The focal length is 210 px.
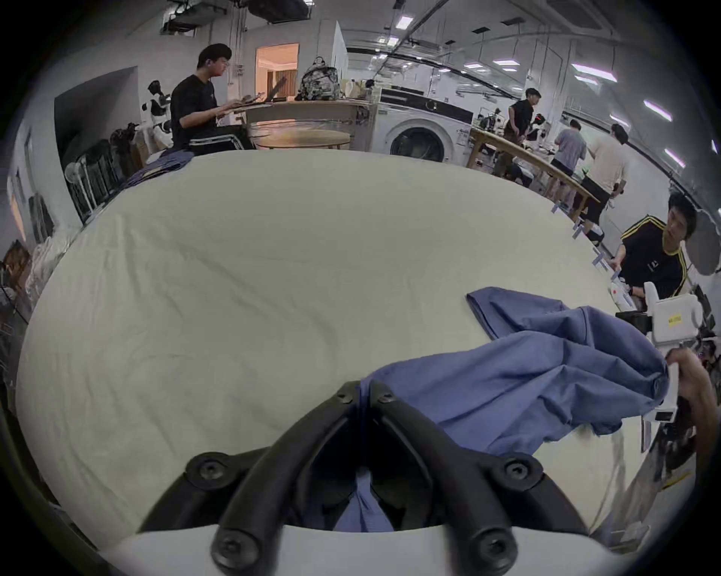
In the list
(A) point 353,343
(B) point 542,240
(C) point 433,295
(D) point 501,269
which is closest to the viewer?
(A) point 353,343

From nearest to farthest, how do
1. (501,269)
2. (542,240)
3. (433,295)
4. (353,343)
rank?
(353,343), (433,295), (501,269), (542,240)

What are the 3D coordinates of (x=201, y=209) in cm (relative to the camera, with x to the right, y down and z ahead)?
(-32.2, -16.1, 33.7)

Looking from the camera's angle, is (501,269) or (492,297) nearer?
(492,297)

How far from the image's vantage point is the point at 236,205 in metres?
0.35

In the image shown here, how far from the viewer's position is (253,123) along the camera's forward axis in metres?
1.07

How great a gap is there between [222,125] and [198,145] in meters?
0.21

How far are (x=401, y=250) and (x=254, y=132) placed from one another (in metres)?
1.64

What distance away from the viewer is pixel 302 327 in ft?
0.72

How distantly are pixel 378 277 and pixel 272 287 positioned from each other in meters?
0.13

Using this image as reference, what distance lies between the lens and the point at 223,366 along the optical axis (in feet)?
0.58

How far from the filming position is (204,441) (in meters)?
0.13

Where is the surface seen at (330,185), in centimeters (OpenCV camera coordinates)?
(-6.8, -23.1, 44.1)

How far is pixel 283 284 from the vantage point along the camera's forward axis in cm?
25.0

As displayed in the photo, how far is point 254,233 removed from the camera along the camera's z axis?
30.4 centimetres

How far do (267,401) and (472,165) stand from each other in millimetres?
1672

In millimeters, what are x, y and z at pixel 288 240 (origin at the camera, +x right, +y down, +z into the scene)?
(-108, -73, 303)

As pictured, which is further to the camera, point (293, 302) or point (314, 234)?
point (314, 234)

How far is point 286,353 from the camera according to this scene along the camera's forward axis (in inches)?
7.78

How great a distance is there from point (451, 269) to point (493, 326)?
0.11 meters

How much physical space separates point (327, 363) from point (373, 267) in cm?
14.4

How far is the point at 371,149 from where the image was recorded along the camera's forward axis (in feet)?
3.68

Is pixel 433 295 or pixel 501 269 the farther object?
pixel 501 269
